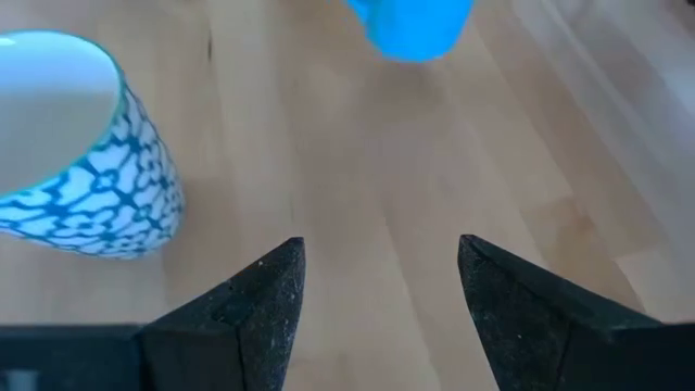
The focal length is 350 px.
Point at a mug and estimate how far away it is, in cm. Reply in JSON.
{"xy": [92, 193], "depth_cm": 14.3}
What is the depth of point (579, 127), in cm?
28.2
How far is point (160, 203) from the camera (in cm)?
19.3
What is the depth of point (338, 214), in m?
0.24
